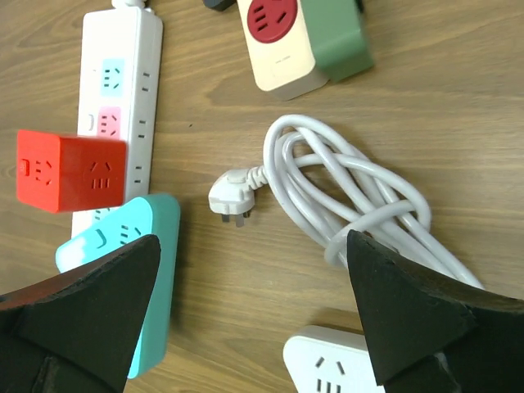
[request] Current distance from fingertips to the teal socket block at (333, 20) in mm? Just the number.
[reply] 127
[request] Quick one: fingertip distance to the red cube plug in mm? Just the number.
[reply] 175
